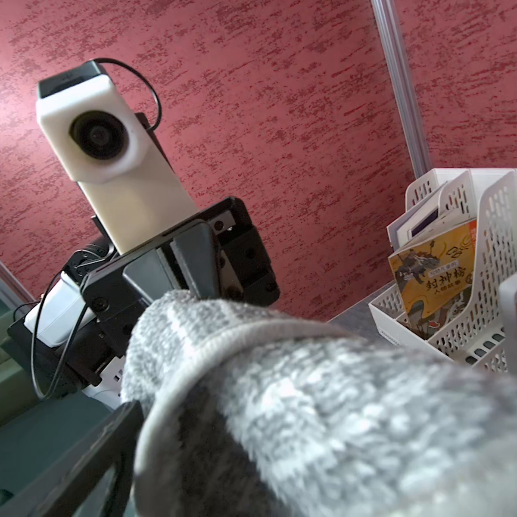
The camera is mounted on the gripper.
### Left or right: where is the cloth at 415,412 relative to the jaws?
right

